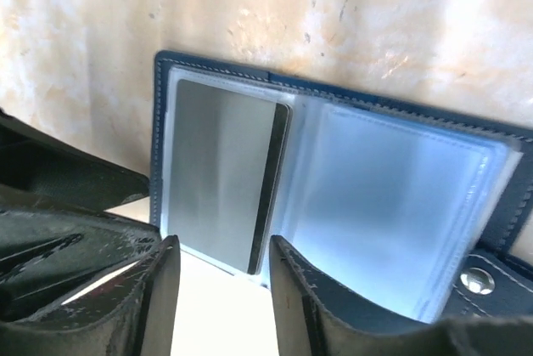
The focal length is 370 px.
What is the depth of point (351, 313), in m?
0.073
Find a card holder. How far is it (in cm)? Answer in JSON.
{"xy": [487, 224], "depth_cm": 12.7}
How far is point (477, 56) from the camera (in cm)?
11.7
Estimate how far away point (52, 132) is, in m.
0.241
